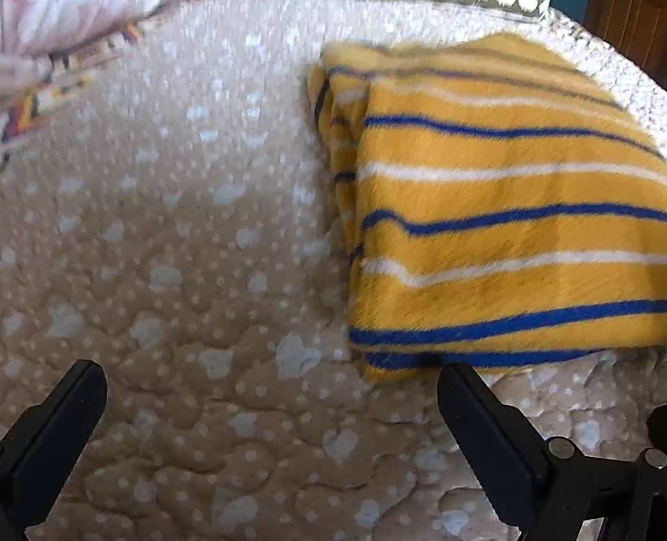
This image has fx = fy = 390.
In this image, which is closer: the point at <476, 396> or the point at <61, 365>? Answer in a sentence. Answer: The point at <476, 396> and the point at <61, 365> differ in depth, and the closer of them is the point at <476, 396>.
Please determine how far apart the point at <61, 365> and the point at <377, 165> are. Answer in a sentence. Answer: The estimated distance from the point at <377, 165> to the point at <61, 365> is 6in.
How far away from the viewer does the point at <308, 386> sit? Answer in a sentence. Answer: Seen from the camera, the point at <308, 386> lies at a depth of 5in.
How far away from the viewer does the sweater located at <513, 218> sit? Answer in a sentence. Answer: The photo places the sweater located at <513, 218> at a depth of 5in.
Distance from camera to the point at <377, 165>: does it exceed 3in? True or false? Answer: True
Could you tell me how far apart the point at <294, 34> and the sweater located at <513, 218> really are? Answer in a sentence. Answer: The vector from the point at <294, 34> to the sweater located at <513, 218> has a length of 14in.
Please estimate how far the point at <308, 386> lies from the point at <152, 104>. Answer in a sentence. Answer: As the crow flies, the point at <308, 386> to the point at <152, 104> is 9in.
